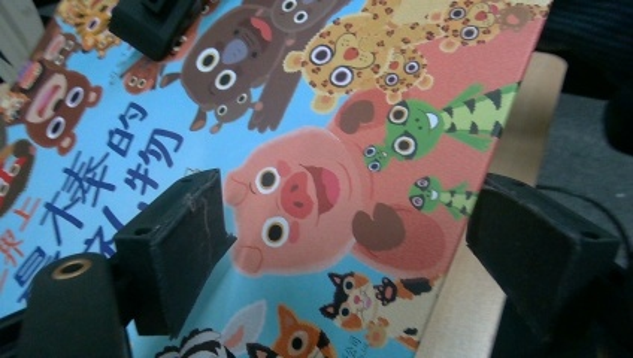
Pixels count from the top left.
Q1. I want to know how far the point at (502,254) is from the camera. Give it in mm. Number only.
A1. 78

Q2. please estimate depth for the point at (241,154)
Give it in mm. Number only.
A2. 104

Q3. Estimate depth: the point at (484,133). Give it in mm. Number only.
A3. 81

